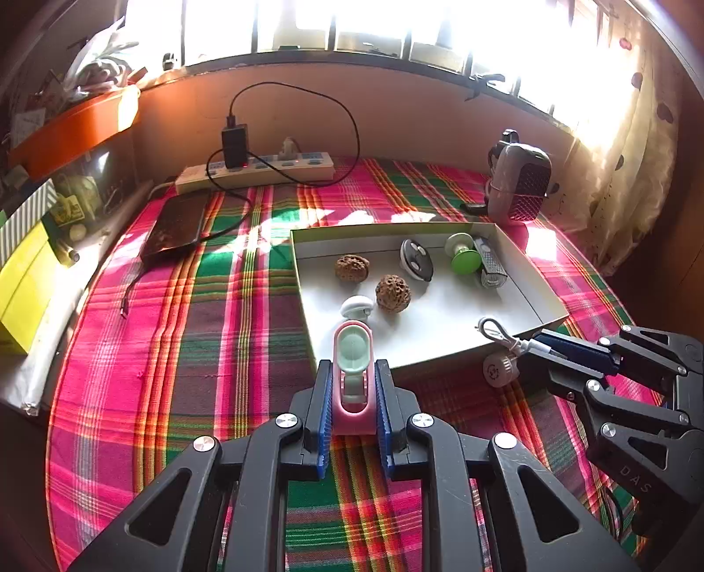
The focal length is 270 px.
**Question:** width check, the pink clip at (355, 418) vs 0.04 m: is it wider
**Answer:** No.

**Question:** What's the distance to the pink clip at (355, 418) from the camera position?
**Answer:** 0.098 m.

